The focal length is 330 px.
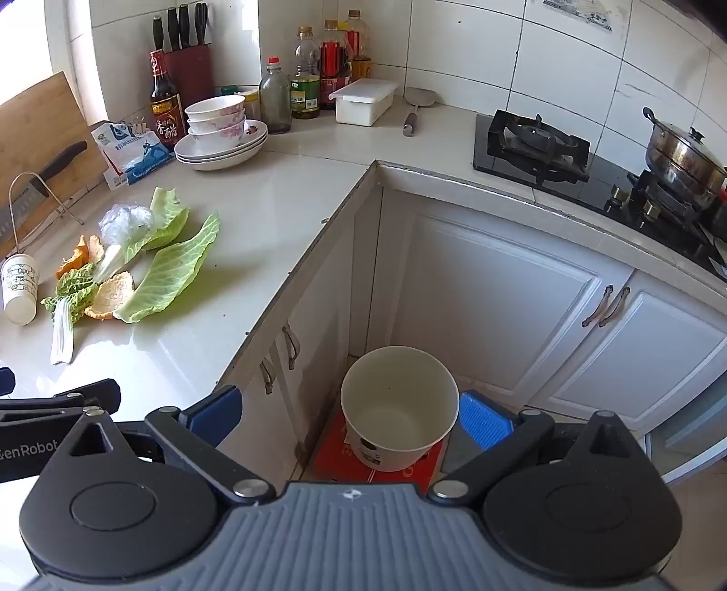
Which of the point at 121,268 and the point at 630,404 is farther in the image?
the point at 630,404

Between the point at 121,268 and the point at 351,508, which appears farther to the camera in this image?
the point at 121,268

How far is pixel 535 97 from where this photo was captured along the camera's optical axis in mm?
758

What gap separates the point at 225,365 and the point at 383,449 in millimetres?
442

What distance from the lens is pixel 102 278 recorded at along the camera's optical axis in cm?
33.9

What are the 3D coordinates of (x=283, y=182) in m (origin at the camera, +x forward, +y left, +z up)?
(0.502, 0.107, 0.204)

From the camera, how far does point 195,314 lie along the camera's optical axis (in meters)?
0.327

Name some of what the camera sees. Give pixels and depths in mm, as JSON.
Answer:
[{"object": "round cream bucket", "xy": [400, 404], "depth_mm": 880}]

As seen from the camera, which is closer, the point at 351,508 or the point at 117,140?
the point at 351,508

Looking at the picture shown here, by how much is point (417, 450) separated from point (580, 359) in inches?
21.88

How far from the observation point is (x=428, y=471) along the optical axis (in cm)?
81.5

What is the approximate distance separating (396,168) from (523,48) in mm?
663

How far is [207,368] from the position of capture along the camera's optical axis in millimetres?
286

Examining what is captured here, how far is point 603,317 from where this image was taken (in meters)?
0.656

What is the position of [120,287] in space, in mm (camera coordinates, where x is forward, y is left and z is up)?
(334, 275, 29)

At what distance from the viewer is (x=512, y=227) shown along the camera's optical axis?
604 millimetres

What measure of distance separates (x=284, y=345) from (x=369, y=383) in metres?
0.311

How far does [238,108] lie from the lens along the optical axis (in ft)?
1.586
